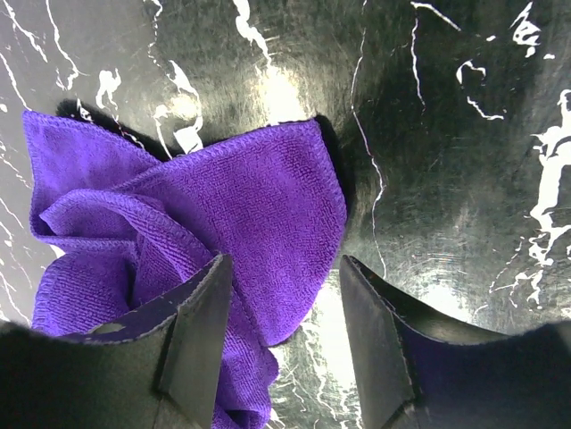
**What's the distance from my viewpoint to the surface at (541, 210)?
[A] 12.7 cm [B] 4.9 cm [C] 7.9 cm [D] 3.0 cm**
A

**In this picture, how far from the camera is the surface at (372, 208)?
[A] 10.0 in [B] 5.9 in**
B

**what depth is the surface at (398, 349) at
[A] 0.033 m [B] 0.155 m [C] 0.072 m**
C

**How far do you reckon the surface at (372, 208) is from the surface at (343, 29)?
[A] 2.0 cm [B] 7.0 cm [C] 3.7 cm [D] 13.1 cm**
B

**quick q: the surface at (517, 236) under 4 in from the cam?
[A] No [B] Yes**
A

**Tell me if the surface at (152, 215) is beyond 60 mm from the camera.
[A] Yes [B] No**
A

